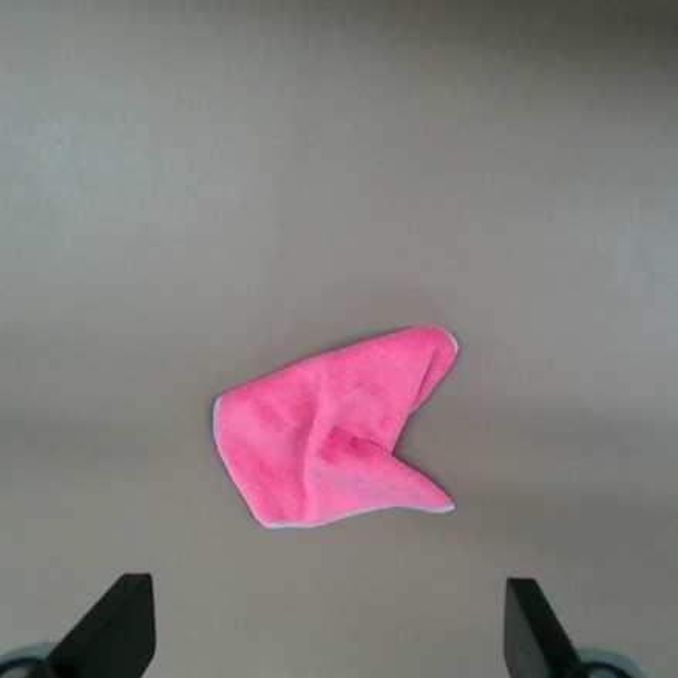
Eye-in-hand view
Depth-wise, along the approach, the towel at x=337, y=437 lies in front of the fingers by 14 inches.
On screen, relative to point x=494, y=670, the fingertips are higher.
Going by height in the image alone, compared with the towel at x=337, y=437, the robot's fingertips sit lower.
